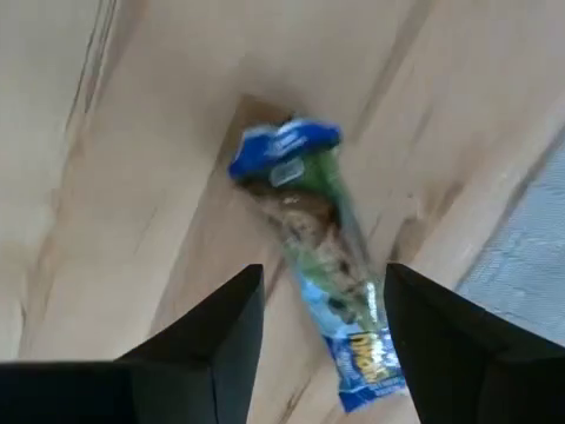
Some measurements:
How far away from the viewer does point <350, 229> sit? Point <350, 229> sits about 14.6cm away.
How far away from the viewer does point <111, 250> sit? Point <111, 250> sits about 16.1cm away.
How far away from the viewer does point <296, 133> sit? Point <296, 133> sits about 12.7cm away.
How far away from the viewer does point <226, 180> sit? Point <226, 180> sits about 14.9cm away.
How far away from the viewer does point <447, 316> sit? Point <447, 316> sits about 7.1cm away.
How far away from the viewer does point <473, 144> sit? Point <473, 144> sits about 14.4cm away.
